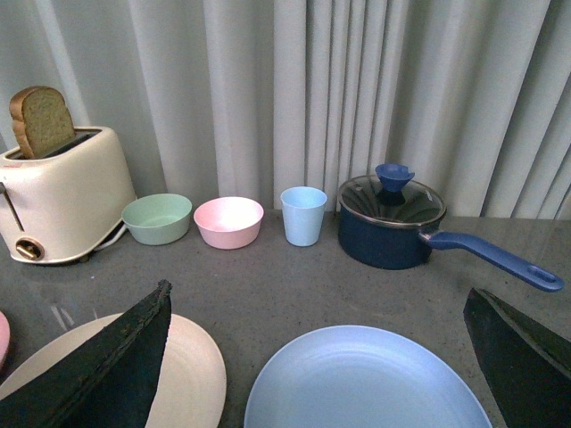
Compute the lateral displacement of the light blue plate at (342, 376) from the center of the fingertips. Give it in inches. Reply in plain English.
The arm's lateral step to align the jaws with the light blue plate at (342, 376) is 2.1 inches right.

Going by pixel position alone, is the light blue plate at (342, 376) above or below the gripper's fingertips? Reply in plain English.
The light blue plate at (342, 376) appears below the gripper's fingertips in the 2D image.

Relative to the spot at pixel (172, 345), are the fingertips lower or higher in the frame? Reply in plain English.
In the frame, the fingertips appear higher than the spot at pixel (172, 345).

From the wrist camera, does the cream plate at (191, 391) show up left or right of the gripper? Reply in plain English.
The lateral correction needed for the cream plate at (191, 391) is to the left.

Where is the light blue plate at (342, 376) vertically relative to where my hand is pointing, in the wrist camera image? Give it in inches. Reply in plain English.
Looking through the wrist camera, the vertical separation between the gripper's forward line and the light blue plate at (342, 376) is 10.6 inches down.

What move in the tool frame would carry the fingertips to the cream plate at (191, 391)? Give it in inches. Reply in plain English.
The hand-frame displacement from the fingertips to the cream plate at (191, 391) is 4.1 inches left, 10.3 inches down and 5.7 inches forward.

